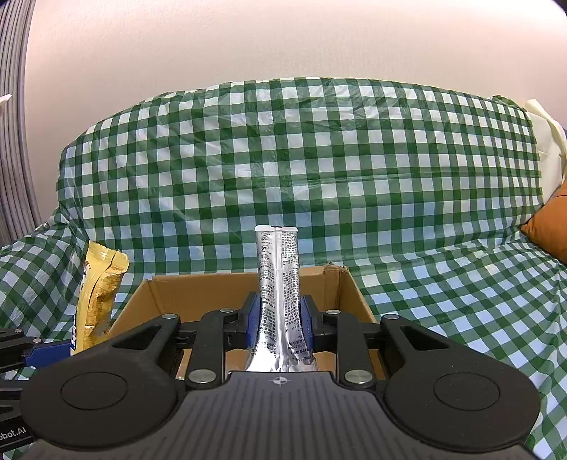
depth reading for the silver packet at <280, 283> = 140 millimeters
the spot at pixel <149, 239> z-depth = 564 millimeters
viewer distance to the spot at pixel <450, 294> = 439 millimeters
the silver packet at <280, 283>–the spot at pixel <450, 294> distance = 460 millimeters
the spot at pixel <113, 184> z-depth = 546 millimeters
